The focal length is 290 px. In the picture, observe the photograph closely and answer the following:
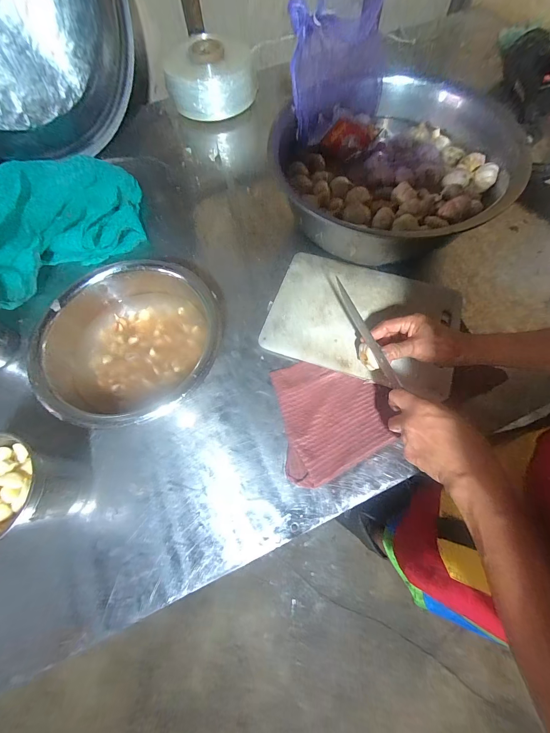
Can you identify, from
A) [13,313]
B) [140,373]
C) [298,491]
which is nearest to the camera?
[298,491]

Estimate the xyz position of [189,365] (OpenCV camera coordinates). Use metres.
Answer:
(-0.149, -0.003, 0.500)

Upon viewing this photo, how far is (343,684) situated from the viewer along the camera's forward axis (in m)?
0.899

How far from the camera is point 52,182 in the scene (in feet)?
1.940

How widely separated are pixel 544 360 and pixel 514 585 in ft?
0.848

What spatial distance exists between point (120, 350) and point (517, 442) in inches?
24.24

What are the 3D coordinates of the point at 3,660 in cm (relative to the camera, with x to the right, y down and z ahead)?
(-36.3, 39.4, 38.3)

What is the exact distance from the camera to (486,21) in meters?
0.960

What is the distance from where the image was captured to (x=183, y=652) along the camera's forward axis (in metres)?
0.919

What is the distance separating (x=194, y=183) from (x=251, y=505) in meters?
0.770

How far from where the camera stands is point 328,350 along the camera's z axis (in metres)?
0.520

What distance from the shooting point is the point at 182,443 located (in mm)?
482

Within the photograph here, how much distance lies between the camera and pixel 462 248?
614 mm

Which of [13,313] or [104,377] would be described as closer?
[104,377]

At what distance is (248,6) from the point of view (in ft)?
2.900

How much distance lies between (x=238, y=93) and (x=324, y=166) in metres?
0.416

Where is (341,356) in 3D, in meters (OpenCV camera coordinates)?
(0.120, -0.018, 0.512)

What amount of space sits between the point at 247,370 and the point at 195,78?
792mm

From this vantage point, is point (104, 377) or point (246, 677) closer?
point (104, 377)

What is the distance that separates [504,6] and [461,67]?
0.800 ft

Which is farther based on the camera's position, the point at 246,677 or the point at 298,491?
the point at 246,677

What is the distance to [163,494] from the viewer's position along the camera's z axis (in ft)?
1.480

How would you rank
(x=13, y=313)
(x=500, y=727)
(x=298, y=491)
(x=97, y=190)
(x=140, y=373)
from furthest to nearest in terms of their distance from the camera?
(x=500, y=727) > (x=97, y=190) > (x=13, y=313) > (x=140, y=373) > (x=298, y=491)
